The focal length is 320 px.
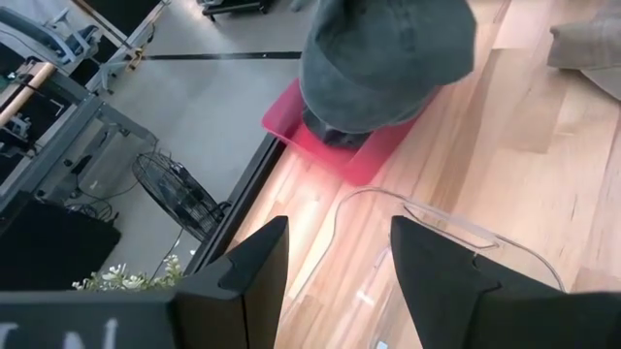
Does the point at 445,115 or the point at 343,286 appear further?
the point at 445,115

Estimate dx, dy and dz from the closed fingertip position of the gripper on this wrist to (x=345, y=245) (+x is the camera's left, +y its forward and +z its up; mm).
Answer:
(-30, 270, -63)

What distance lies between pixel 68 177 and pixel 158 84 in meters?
1.384

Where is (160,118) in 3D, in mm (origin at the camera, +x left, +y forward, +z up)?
(1389, 2848, 539)

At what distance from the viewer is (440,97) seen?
421mm

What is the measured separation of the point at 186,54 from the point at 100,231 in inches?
86.31

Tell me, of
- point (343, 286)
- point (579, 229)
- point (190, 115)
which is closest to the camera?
point (579, 229)

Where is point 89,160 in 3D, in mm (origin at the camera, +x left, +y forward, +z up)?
(1749, 2436, 136)

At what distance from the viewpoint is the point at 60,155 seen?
2115mm

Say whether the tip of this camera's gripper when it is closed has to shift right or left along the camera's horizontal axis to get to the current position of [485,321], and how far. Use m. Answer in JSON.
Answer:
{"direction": "right", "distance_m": 0.022}

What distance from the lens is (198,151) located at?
7.503 ft

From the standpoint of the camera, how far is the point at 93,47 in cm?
364.4

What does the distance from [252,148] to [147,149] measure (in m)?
1.080

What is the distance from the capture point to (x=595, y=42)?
1.015ft

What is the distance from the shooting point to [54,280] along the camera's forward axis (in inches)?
69.29

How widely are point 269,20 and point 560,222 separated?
121.71 inches

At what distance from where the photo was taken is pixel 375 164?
0.401 meters

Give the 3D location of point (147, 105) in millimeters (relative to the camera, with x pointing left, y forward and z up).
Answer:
(1678, 3154, 735)

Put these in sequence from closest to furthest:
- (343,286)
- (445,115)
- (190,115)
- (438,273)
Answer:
(438,273) < (343,286) < (445,115) < (190,115)

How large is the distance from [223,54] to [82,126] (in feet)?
4.433

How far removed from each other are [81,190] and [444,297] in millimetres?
2966

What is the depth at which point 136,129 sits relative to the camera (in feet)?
8.309

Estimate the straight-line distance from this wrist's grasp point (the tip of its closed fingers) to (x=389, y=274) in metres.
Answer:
0.255

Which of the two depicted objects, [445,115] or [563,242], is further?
[445,115]

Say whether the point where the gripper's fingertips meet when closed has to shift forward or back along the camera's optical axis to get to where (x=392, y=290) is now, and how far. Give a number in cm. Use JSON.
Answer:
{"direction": "forward", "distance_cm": 22.0}

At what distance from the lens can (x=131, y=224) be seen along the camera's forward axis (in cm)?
208.2
